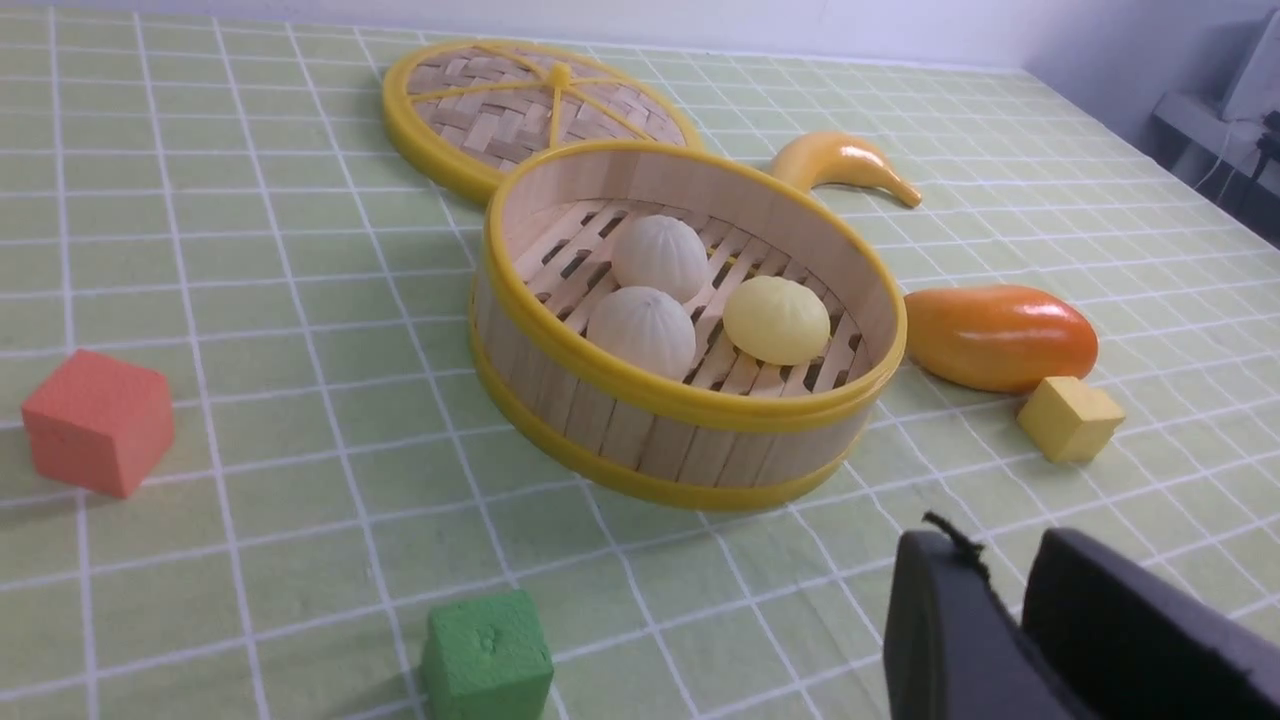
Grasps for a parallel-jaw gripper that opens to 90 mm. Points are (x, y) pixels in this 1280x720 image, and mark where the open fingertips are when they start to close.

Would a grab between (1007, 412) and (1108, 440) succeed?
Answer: Yes

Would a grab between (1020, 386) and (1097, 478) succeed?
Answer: No

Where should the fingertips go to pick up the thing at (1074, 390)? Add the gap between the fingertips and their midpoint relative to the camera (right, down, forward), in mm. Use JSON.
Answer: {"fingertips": [[1005, 429], [1118, 438]], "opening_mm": 81, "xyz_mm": [240, 36, 520]}

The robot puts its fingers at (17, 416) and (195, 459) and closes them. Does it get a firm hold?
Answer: Yes

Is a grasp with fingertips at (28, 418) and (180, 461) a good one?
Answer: Yes

